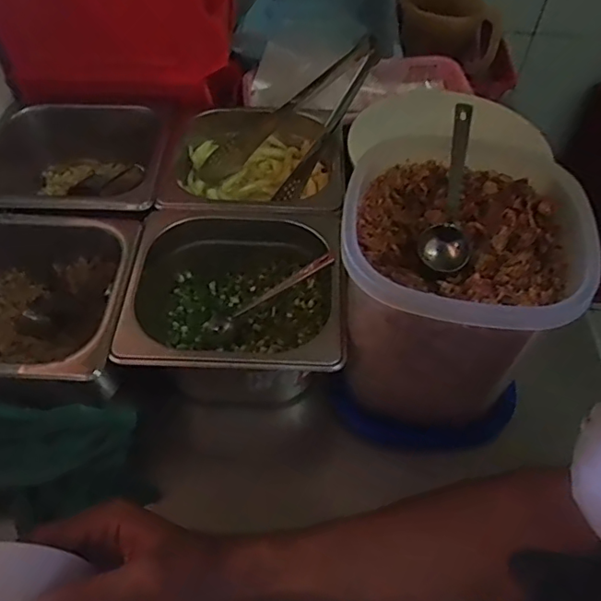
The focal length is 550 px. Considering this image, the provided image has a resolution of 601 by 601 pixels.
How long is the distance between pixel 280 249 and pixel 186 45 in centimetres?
22.4

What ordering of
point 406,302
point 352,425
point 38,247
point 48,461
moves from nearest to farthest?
1. point 406,302
2. point 48,461
3. point 352,425
4. point 38,247

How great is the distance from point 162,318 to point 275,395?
4.89 inches

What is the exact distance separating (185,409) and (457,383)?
235 millimetres

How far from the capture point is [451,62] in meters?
0.70

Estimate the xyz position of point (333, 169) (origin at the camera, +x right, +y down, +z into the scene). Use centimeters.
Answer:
(3.4, -13.5, 57.2)

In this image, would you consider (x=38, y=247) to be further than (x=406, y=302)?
Yes

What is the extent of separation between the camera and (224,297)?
0.53 meters

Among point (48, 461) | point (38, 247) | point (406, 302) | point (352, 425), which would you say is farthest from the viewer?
point (38, 247)

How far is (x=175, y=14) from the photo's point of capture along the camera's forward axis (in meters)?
0.52

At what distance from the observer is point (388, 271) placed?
38.7 centimetres

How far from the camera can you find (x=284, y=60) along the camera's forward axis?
0.67 meters

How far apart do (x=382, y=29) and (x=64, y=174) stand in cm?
61.9

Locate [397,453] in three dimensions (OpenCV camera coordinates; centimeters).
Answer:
(8.4, 13.3, 47.5)

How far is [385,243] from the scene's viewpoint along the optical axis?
15.54 inches

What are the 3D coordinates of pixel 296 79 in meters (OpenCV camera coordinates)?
(-0.005, -0.268, 0.680)

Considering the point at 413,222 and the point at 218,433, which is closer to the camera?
the point at 413,222

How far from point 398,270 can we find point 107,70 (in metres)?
0.39

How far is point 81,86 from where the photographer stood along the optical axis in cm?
58.9

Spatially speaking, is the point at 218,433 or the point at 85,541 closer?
the point at 85,541

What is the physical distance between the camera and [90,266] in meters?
0.50

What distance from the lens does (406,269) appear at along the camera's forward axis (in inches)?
15.28

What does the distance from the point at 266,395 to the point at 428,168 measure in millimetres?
230
